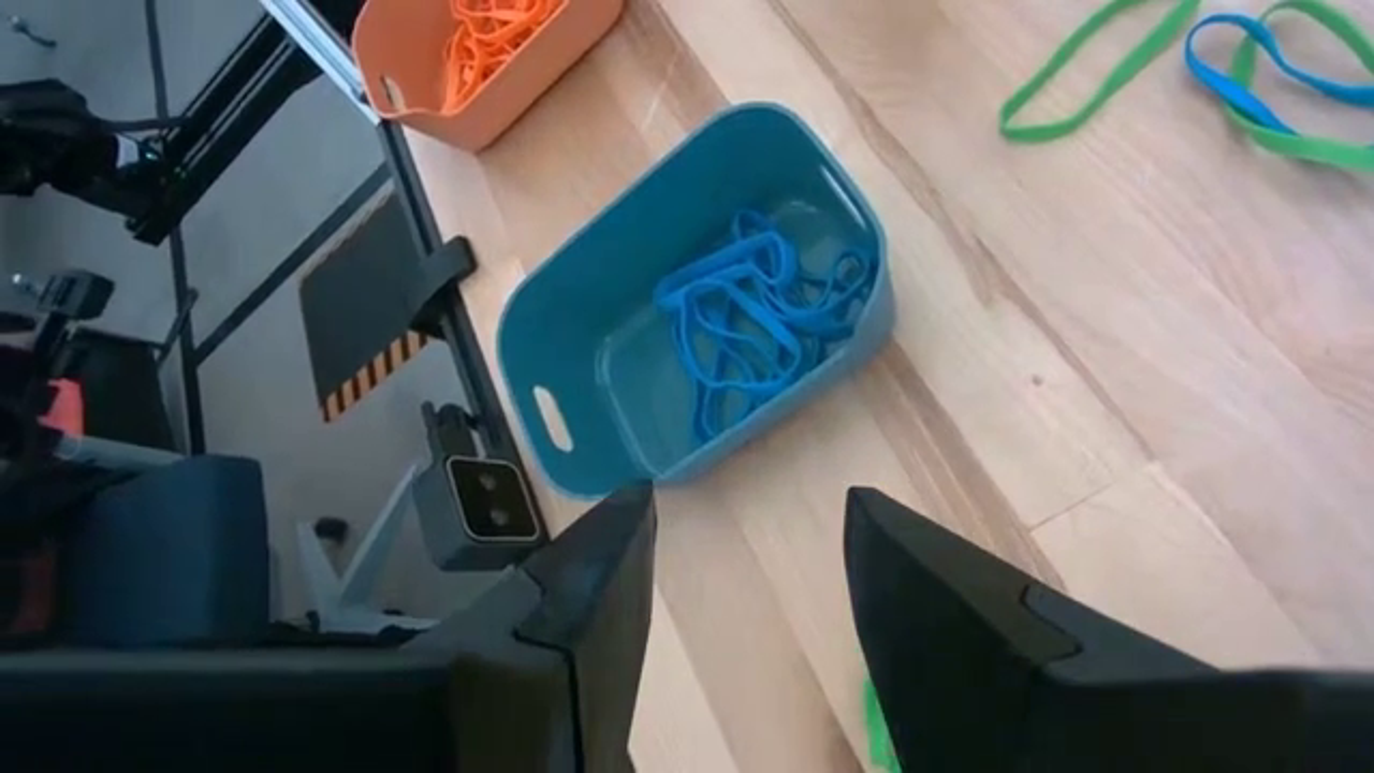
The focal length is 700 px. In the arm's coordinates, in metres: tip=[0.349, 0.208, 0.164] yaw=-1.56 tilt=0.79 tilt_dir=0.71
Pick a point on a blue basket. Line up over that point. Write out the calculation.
Blue basket: at (585, 336)
Where the gripper would land: (973, 529)
Error right in the picture ≈ -0.159 m
Error up in the picture ≈ 0.090 m
Picture right, in the arm's axes = (cos(yaw), sin(yaw)) = (cos(-1.56), sin(-1.56)) = (0.011, -1.000)
Picture up, in the arm's axes = (-sin(yaw), cos(yaw)) = (1.000, 0.011)
Move = error right × picture right + error up × picture up = -0.159 × (0.011, -1.000) + 0.090 × (1.000, 0.011) = (0.088, 0.160) m
New position = tip + move = (0.349, 0.208) + (0.088, 0.160) = (0.437, 0.368) m
Distance to move = √(0.088² + 0.160²) = 0.183 m
Lined up to begin with (within 0.02 m)? 0.183 ≥ 0.02, so no
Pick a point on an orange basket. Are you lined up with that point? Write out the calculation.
Orange basket: at (451, 117)
Where the gripper would land: (973, 529)
Error right in the picture ≈ -0.241 m
Error up in the picture ≈ 0.222 m
Picture right, in the arm's axes = (cos(yaw), sin(yaw)) = (cos(-1.56), sin(-1.56)) = (0.011, -1.000)
Picture up, in the arm's axes = (-sin(yaw), cos(yaw)) = (1.000, 0.011)
Move = error right × picture right + error up × picture up = -0.241 × (0.011, -1.000) + 0.222 × (1.000, 0.011) = (0.219, 0.243) m
New position = tip + move = (0.349, 0.208) + (0.219, 0.243) = (0.568, 0.451) m
Distance to move = √(0.219² + 0.243²) = 0.327 m
Lined up (within 0.02 m)? 0.327 ≥ 0.02, so no
